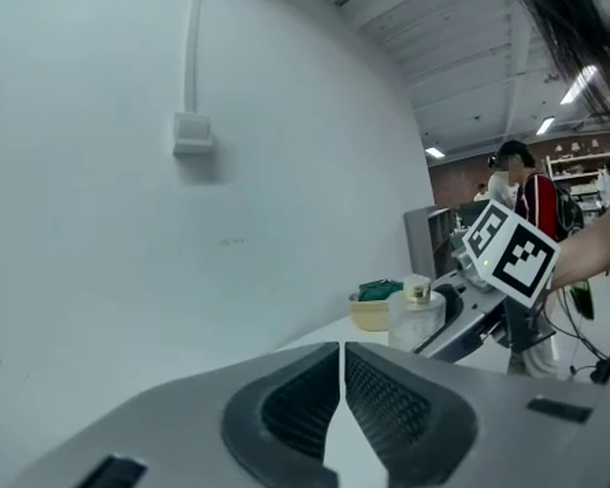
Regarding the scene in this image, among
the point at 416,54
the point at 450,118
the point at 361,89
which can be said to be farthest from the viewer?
the point at 450,118

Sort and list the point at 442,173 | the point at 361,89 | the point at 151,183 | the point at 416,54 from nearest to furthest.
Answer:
1. the point at 151,183
2. the point at 361,89
3. the point at 416,54
4. the point at 442,173

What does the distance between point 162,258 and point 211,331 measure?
199 millimetres

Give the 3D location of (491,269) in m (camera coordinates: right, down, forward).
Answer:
(0.157, 0.024, 0.134)

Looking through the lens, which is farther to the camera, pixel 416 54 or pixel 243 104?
pixel 416 54

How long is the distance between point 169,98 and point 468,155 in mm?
5126

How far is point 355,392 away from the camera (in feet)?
0.30

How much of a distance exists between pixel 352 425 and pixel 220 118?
2.435 ft

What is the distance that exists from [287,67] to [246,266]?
0.76 meters

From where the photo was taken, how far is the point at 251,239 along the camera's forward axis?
0.55 m

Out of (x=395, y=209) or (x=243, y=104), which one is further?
(x=395, y=209)

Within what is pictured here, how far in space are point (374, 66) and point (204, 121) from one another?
1495 millimetres

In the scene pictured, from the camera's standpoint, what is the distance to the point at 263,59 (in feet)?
1.96

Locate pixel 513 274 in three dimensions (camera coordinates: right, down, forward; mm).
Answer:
(176, 29, 124)

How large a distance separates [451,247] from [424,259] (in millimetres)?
655

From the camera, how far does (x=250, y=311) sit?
20.98 inches

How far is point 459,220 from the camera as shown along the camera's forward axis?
2.98 m

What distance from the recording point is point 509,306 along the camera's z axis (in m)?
0.14

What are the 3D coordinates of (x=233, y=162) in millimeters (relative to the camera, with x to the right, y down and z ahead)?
(-197, -218, 533)

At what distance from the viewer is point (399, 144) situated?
1.27 m

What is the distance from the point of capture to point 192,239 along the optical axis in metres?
0.46

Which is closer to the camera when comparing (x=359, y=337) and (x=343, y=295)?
(x=359, y=337)

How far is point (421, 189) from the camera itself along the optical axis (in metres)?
1.47
